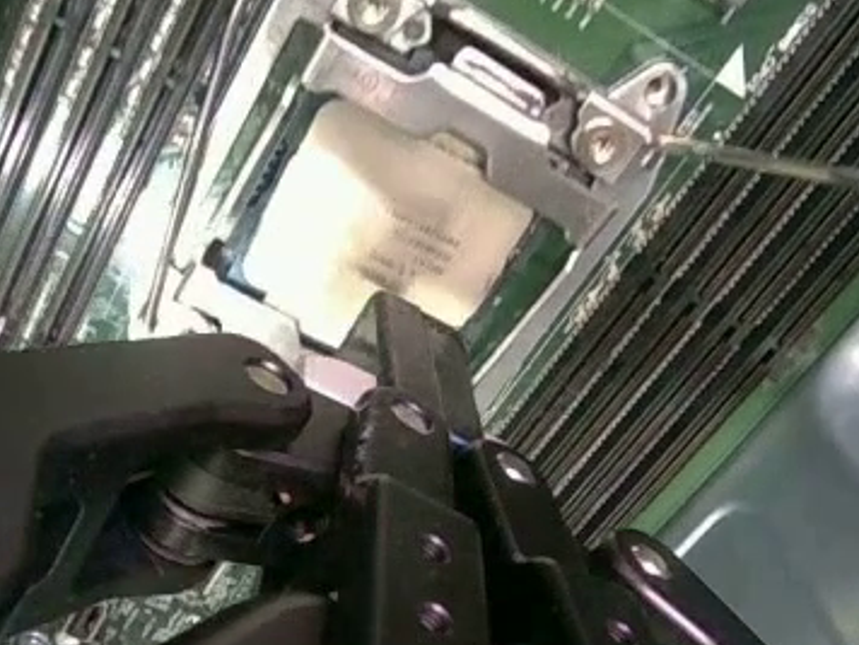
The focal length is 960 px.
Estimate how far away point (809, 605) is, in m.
0.174
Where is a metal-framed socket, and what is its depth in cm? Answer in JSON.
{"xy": [495, 61], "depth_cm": 16.1}
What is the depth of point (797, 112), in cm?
16.9
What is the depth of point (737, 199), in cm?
17.8
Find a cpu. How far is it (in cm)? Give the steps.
Location: (375, 221)
Edges: (280, 180), (480, 306)
Span in the image = √((480 - 280)² + (306 - 180)²) = 236 px
Actual span ≈ 4.4 cm
Distance from the camera = focal length × actual span / span in the image = 960 × 4.4 / 236 = 17.9 cm
